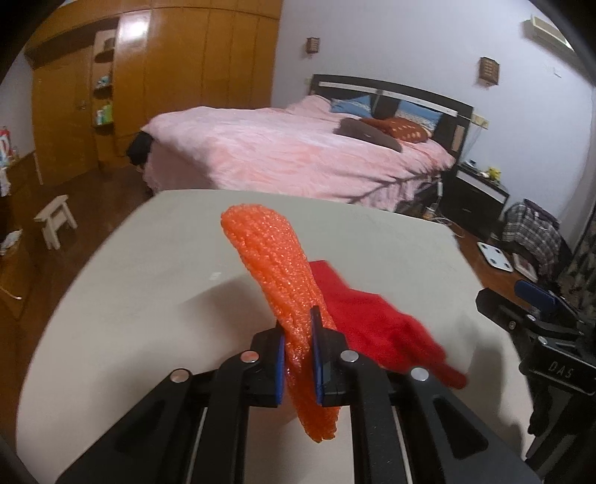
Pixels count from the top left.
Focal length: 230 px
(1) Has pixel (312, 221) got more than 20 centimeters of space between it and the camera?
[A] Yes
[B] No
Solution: [A]
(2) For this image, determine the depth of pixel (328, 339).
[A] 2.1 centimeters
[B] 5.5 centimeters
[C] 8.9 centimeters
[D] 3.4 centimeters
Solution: [C]
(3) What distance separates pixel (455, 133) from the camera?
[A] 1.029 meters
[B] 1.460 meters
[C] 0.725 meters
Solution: [B]
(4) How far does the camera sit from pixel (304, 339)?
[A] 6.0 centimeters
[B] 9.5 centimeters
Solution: [B]
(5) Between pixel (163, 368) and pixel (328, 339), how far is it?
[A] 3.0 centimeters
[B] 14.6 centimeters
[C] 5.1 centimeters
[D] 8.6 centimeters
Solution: [B]
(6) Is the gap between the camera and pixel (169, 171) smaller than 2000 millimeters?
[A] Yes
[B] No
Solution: [A]
